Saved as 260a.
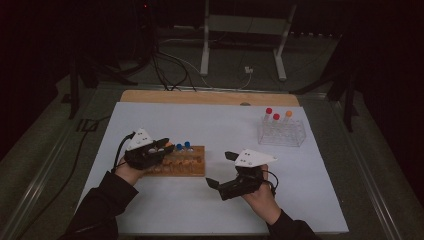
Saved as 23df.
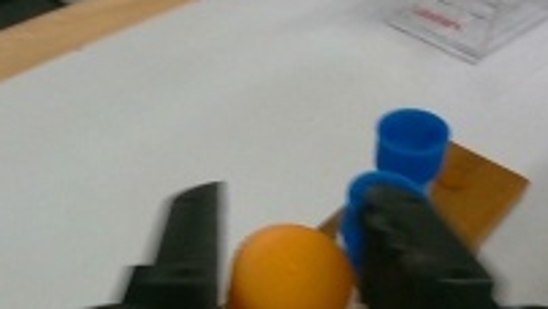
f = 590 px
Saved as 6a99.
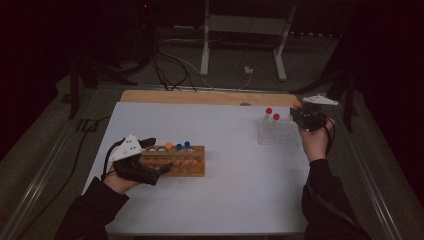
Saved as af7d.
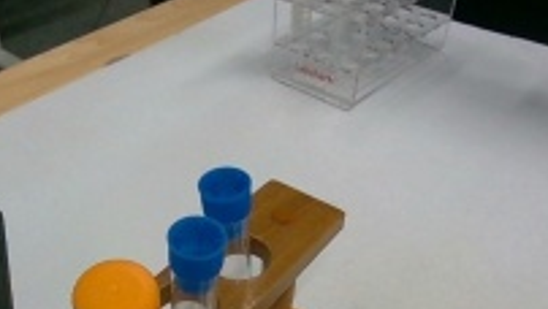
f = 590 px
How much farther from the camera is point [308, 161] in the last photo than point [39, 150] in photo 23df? 92 millimeters
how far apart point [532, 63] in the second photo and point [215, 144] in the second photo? 228 millimeters
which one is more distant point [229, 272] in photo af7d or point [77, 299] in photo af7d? point [229, 272] in photo af7d
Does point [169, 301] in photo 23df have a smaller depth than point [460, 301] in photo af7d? yep
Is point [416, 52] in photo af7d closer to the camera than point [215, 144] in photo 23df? nope
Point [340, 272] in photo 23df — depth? 89 millimeters
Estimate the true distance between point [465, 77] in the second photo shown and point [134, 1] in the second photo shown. 273 millimeters
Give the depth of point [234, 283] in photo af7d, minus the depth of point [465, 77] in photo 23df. -200 millimeters
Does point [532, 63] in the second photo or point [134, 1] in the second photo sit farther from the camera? point [134, 1] in the second photo
